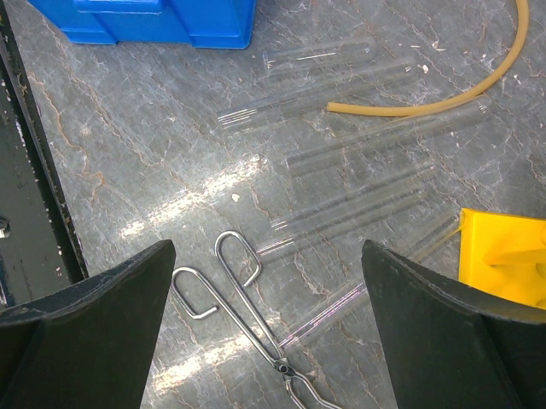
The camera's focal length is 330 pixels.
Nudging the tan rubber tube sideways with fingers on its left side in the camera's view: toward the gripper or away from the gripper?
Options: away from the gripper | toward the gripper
away from the gripper

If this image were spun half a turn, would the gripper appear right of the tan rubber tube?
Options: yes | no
yes

